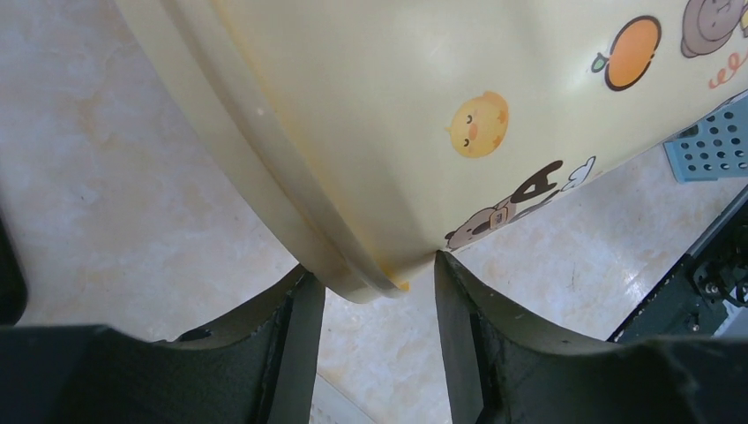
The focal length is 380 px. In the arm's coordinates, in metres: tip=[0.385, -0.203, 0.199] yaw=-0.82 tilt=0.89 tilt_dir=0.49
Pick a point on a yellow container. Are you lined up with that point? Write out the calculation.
Yellow container: pixel (400, 119)
Going straight down, the gripper lands at: (380, 261)
Offset right in the image ≈ -0.011 m (measured in the arm's xy plane; from this camera angle, the point appears right of the landing spot)
Offset up in the image ≈ 0.043 m
Image right, in the arm's axes = (cos(yaw), sin(yaw)) = (cos(-0.82), sin(-0.82)) = (0.682, -0.731)
Image up, in the arm's axes = (-sin(yaw), cos(yaw)) = (0.731, 0.682)
Move = offset right × image right + offset up × image up = -0.011 × (0.682, -0.731) + 0.043 × (0.731, 0.682) = (0.024, 0.037) m
Target = tip + move = (0.385, -0.203) + (0.024, 0.037) = (0.409, -0.166) m
Distance to move = √(0.024² + 0.037²) = 0.044 m
Lined up (within 0.02 m)? 0.044 ≥ 0.02, so no
